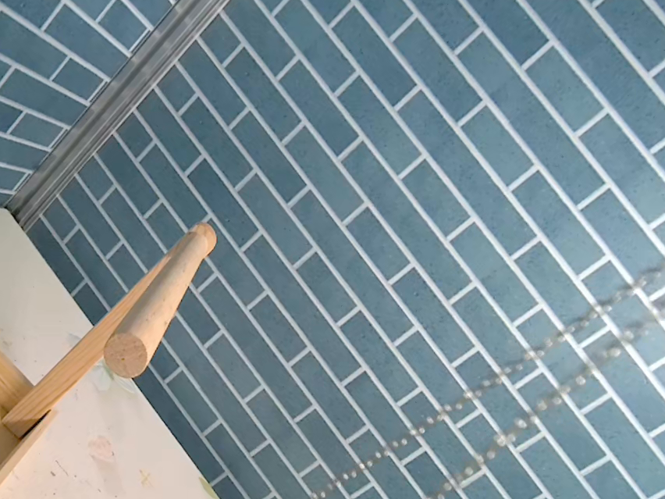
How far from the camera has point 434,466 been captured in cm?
71.1

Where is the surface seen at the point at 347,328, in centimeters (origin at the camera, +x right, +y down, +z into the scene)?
(1.5, 10.3, 71.5)

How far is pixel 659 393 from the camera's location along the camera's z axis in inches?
27.33

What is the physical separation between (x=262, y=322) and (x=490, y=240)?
0.300m

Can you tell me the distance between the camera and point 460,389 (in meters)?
0.709

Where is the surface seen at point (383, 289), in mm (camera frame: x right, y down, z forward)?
(59, 54, 712)

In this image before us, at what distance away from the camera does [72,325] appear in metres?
0.619

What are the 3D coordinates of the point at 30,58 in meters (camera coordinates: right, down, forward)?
(-0.330, -0.194, 0.551)

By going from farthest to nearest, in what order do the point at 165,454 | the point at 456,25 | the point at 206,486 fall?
1. the point at 456,25
2. the point at 206,486
3. the point at 165,454

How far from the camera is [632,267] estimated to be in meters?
0.694

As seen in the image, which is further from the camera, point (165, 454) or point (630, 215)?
point (630, 215)

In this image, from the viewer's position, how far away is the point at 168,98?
725 mm

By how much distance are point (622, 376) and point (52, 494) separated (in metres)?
0.653

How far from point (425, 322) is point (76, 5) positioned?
0.533 m

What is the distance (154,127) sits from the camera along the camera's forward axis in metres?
0.727

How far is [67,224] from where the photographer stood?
734 mm

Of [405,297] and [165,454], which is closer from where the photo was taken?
[165,454]

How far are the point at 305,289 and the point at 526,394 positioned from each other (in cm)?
30.2

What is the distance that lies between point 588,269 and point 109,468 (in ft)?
1.936

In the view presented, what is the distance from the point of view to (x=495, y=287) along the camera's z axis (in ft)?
2.311

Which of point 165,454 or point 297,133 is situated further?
point 297,133

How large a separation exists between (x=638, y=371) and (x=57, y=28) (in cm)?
75.6

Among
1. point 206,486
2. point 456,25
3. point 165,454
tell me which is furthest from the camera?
point 456,25
